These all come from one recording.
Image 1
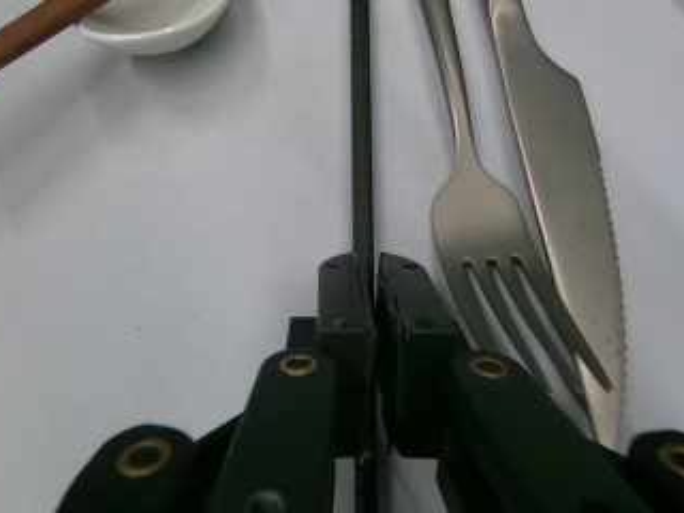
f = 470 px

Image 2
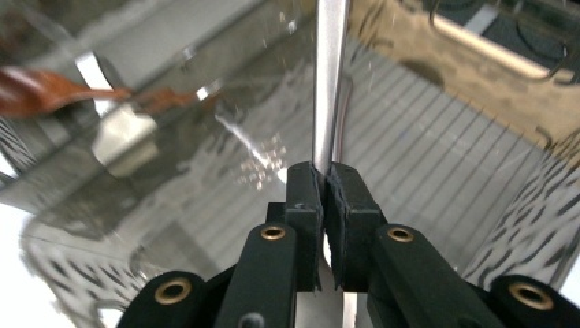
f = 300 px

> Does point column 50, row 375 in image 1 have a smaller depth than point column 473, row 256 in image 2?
Yes
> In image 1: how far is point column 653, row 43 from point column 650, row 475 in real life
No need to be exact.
Approx. 0.13 meters
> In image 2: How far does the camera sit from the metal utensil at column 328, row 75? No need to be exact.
Approx. 0.08 meters
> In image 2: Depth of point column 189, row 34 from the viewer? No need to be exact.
Approx. 0.26 meters
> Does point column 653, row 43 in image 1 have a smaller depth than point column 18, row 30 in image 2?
Yes
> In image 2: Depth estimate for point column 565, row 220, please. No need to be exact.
Approx. 0.12 meters
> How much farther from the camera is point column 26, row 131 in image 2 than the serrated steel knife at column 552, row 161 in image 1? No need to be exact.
0.09 meters
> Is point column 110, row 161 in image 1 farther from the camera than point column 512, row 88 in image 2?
No
